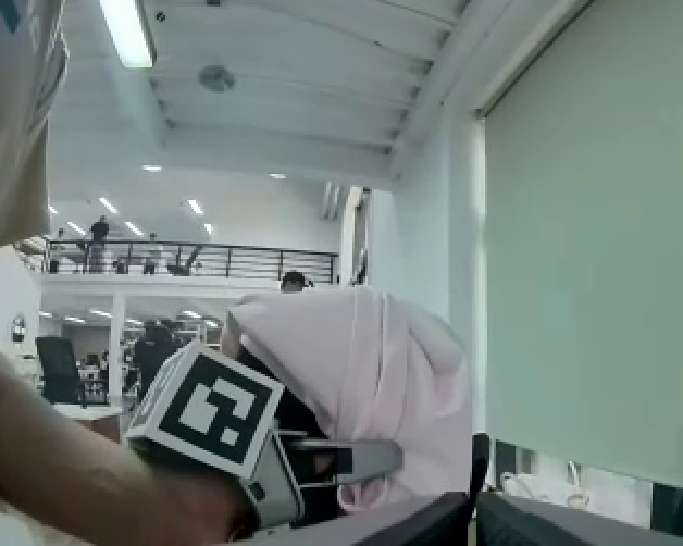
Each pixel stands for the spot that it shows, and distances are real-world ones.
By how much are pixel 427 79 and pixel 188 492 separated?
2331mm

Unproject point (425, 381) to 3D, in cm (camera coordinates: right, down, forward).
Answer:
(7.1, 9.8, 27.9)

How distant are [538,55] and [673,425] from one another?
5.415 ft

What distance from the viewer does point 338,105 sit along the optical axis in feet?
7.856

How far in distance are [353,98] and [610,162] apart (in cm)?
187.5

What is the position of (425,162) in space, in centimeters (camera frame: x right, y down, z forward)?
(50.9, -74.0, 210.8)

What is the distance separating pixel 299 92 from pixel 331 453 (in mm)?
2520

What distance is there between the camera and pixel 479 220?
160.9 centimetres

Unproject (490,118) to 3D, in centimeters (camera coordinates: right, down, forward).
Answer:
(77.0, -90.7, 167.7)

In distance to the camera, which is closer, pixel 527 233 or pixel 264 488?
pixel 264 488

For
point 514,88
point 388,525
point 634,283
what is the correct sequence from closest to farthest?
point 388,525 → point 634,283 → point 514,88

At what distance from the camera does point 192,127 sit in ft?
9.101

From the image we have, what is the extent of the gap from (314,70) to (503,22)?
1.219 m

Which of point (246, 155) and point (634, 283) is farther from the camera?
point (246, 155)

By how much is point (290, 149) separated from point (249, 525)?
2915 millimetres

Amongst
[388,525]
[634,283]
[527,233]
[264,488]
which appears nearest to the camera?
[388,525]

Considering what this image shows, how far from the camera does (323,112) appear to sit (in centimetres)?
248.8

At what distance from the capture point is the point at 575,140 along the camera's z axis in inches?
38.98

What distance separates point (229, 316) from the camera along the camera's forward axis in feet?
1.056

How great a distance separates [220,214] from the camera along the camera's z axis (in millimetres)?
7528

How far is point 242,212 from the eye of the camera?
758.2cm

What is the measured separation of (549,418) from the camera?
0.966 metres

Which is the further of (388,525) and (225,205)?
(225,205)
